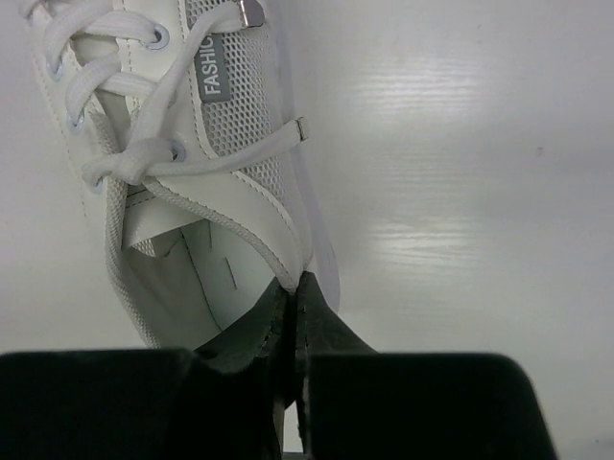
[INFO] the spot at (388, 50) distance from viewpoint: 0.217 m
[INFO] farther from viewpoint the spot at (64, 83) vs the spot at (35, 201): The spot at (35, 201)
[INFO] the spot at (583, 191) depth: 0.236 m
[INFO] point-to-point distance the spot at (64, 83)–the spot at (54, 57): 0.010 m
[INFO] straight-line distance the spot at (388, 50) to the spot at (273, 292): 0.168 m
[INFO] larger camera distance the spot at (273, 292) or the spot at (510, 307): The spot at (510, 307)
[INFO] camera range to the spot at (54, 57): 0.128 m
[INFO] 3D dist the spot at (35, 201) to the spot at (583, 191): 0.353 m
